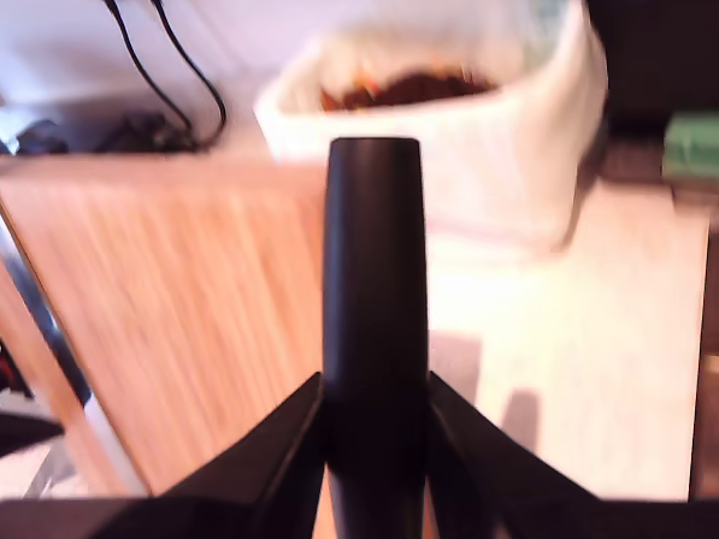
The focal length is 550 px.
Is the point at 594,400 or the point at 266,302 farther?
the point at 594,400

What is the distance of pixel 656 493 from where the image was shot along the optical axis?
1.020 feet

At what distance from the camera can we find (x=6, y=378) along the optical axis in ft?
1.376

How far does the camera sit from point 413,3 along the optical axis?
47.4 cm

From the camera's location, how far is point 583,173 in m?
0.521

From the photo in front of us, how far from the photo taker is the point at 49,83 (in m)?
0.919

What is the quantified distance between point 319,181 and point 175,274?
78mm

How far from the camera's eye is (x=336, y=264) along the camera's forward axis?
0.102 m

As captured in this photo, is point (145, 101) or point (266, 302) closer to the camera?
point (266, 302)

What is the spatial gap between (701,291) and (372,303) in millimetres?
381

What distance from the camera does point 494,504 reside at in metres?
0.075

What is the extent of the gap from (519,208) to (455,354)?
121 mm

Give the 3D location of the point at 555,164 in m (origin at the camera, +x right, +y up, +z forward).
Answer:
(0.138, 0.074, 0.386)

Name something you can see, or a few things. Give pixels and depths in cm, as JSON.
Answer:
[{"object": "small knife", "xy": [376, 332], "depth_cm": 9.9}]

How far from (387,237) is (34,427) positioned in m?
0.372

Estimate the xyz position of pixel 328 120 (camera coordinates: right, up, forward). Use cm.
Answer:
(-2.1, 10.2, 37.7)

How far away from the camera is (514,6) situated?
43.8 centimetres

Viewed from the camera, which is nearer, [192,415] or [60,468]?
[192,415]
